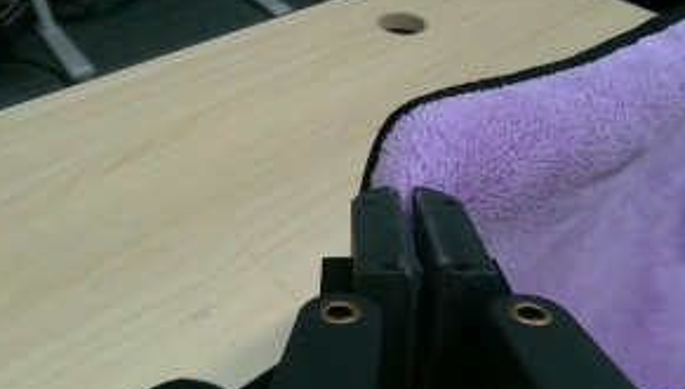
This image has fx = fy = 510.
Okay, how far behind the spot at (140, 246) does the spot at (286, 3) sit? Report lengths in mm. No need to be exact. Answer in a sentence. Answer: The spot at (286, 3) is 1831 mm farther back.
So how far is the spot at (140, 246) from the spot at (443, 328)? Report lengths in mm. No need to be exact. Tell me briefly. Answer: About 273 mm apart.
Work out how far the spot at (413, 288) is from the camera's viewpoint. Report lengths in mm. No need to be exact. Answer in a sentence. Answer: I'd say 78 mm.
What's the as-the-crow-flies distance from the spot at (413, 288) to the spot at (286, 3)? Report lengths in mm. No need to be exact. Tell me briefly. Answer: Roughly 2233 mm in a straight line.
What's the distance to the spot at (443, 328) from the camera position? Report lengths in mm. No need to be exact. Tell me briefly. Answer: 78 mm, roughly.
I need to know: is the spot at (149, 137) nearer the camera than the spot at (12, 1) is? Reply YES or NO. Answer: YES
Tell me the distance from the viewpoint to the spot at (243, 279). Report lengths in mm. No need to be exact. Answer in a sentence. Answer: The depth is 297 mm.
I'm wondering how far the spot at (12, 1) is from the spot at (243, 279). Report lengths in mm. No need to be exact. Tell me briefly. Answer: Somewhere around 2194 mm.
